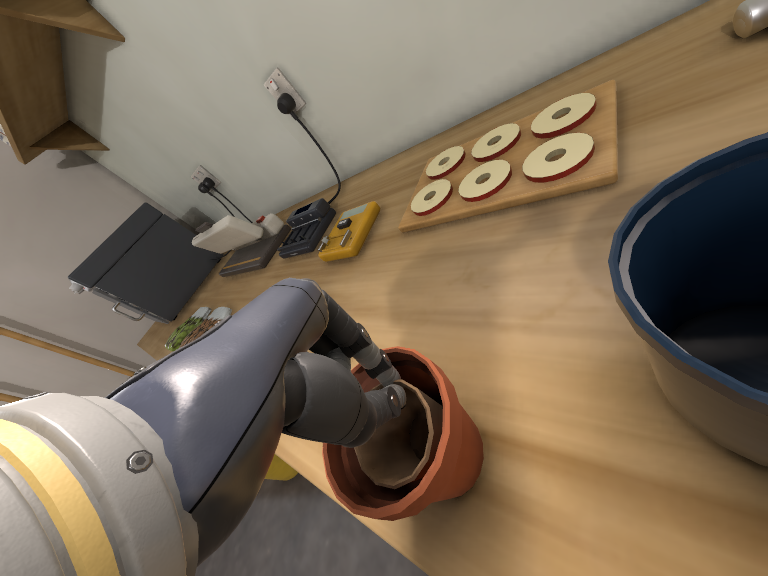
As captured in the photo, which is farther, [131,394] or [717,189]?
[717,189]

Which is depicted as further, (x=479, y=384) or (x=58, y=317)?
(x=58, y=317)

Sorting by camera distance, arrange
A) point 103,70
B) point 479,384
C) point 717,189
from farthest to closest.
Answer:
point 103,70 → point 479,384 → point 717,189

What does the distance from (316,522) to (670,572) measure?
1.491 meters

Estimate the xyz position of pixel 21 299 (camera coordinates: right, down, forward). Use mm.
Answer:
(-1399, 44, 1069)

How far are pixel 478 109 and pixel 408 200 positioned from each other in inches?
8.64

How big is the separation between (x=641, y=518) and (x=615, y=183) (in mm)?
260

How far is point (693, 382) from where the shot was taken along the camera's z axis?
99 millimetres

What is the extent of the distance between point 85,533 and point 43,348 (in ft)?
5.574

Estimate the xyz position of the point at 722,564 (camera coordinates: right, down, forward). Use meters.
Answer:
(0.148, 0.121, 0.121)

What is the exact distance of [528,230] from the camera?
28.9cm

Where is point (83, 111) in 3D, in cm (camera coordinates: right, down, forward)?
(-103.3, -60.7, 95.2)

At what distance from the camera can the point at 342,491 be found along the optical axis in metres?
0.157

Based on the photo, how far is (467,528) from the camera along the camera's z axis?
0.593 feet

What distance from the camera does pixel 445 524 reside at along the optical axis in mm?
189

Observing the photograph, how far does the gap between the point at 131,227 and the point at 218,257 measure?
0.280 m

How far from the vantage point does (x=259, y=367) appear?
8.0 centimetres

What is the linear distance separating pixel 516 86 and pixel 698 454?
0.528 metres

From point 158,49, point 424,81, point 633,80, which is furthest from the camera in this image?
point 158,49

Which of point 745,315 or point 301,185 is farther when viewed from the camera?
point 301,185

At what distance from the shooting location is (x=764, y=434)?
96mm

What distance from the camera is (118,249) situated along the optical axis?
0.947 m

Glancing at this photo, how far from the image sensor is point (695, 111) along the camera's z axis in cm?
25.1
